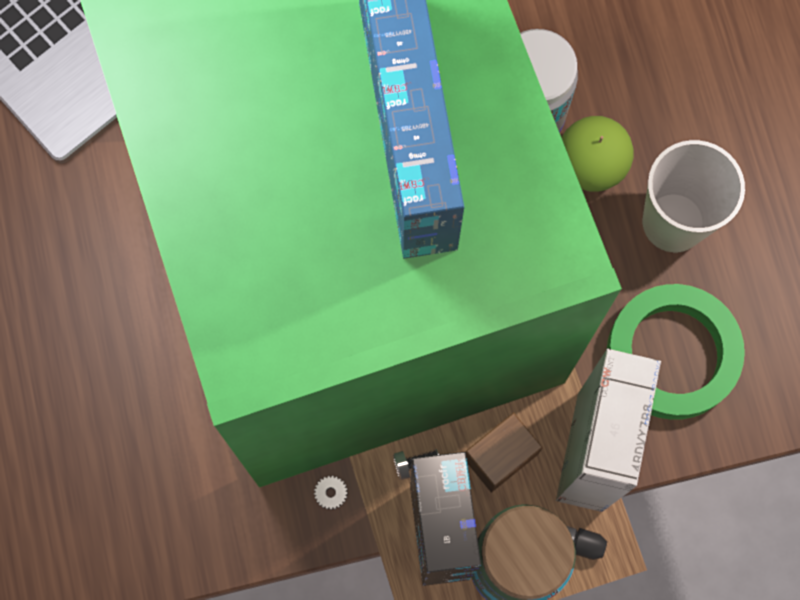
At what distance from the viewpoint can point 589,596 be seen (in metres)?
1.930

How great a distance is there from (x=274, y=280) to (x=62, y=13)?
19.41 inches

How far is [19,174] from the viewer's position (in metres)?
1.265

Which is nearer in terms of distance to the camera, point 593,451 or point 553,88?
point 593,451

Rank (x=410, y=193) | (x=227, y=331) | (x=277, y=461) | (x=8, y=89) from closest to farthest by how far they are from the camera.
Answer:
1. (x=410, y=193)
2. (x=227, y=331)
3. (x=277, y=461)
4. (x=8, y=89)

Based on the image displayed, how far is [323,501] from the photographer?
3.894ft

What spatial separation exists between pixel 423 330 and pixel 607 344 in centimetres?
35.5

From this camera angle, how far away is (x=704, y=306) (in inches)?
47.78

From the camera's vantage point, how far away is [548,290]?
36.14 inches

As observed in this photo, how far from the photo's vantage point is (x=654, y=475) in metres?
1.203

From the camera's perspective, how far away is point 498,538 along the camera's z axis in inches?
41.38

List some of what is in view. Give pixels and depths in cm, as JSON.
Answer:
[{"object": "jar", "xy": [524, 555], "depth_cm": 104.8}, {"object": "box", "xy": [444, 519], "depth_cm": 102.6}]

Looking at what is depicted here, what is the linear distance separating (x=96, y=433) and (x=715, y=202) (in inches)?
21.66

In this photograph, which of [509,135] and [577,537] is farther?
[577,537]

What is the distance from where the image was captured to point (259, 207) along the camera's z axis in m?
0.931

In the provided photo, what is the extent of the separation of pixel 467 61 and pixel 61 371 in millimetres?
474

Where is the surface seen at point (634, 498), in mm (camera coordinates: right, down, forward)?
(315, 267, 1962)

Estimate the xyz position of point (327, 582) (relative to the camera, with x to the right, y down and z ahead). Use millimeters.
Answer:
(-96, 374, 1933)
